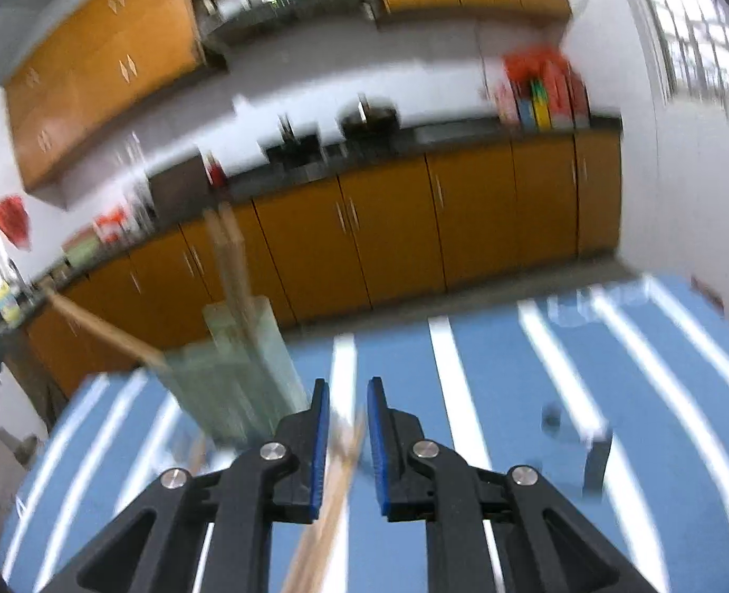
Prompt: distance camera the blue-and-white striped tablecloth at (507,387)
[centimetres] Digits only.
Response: 32.1

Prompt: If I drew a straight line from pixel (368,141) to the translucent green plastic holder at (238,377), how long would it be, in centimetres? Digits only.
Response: 143.8

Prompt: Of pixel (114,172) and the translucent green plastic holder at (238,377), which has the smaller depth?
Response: translucent green plastic holder at (238,377)

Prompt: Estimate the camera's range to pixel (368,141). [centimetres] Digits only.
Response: 143.5

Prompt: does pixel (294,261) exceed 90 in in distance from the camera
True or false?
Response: false

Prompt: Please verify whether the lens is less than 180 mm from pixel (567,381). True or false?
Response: false

